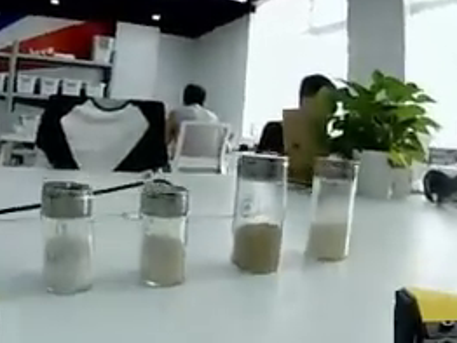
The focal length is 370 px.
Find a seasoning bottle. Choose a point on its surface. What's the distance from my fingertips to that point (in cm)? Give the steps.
Where the fingertips would meet: at (191, 276), depth ≈ 12.4 cm
Seasoning bottle: at (262, 173), depth ≈ 36.0 cm
Forward = object depth - fingertip depth = 36.0 - 12.4 = 23.6 cm
Right of the fingertips ≈ 6.6 cm
Down from the fingertips ≈ -1.3 cm
Straight-line distance = sqrt(forward^2 + right^2 + down^2) = sqrt(23.6^2 + 6.6^2 + (-1.3)^2) = 24.5 cm
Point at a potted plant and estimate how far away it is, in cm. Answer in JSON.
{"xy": [382, 124], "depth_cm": 92.8}
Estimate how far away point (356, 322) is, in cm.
24.5
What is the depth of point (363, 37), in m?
2.87
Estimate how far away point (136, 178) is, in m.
1.07
